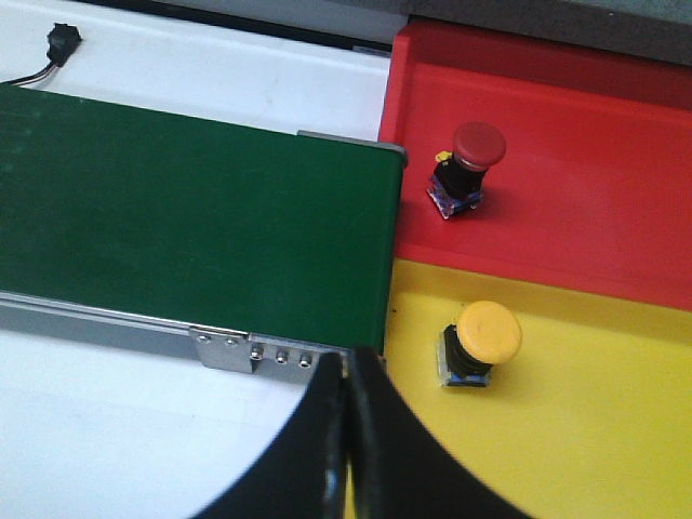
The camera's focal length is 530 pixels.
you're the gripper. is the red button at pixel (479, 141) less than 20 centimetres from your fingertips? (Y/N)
N.
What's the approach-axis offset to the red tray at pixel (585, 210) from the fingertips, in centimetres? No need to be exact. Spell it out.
Thirty-three centimetres.
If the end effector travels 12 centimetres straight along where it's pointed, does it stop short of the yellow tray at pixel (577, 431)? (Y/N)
Y.
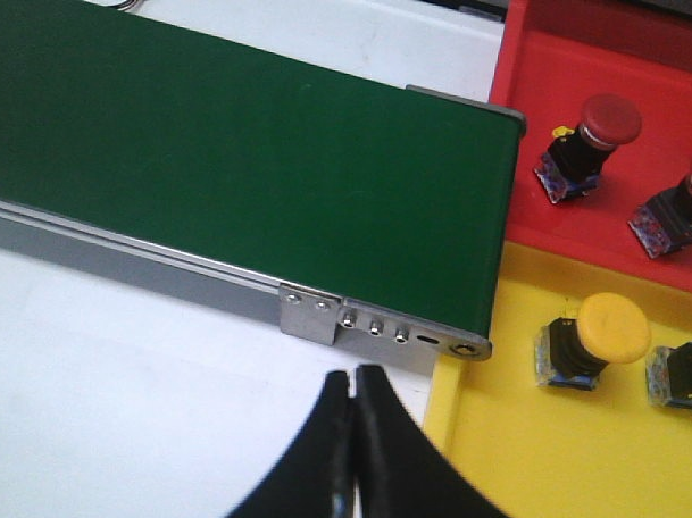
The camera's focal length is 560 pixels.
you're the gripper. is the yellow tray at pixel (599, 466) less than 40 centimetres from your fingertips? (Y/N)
Y.
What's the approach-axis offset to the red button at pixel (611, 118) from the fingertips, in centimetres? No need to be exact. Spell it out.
Twenty-six centimetres.
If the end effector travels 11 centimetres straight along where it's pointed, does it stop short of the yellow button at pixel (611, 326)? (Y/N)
Y.
